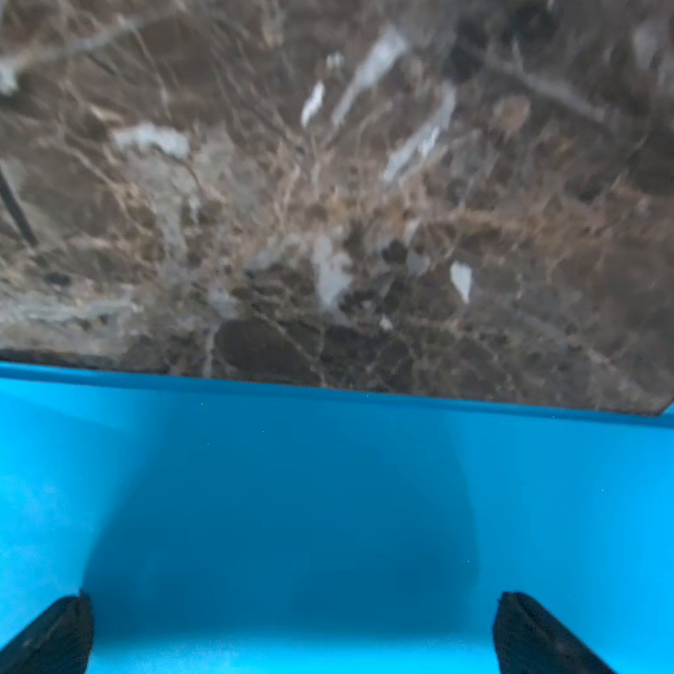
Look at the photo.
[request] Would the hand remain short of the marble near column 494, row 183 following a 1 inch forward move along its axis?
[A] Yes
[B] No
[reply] A
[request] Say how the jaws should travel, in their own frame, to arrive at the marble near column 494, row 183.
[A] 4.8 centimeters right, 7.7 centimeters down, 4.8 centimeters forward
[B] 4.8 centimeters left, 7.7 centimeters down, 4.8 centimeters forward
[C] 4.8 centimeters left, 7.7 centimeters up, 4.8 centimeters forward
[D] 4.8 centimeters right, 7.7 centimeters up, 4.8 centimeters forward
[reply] D
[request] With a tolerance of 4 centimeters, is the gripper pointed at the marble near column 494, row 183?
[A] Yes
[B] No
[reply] B
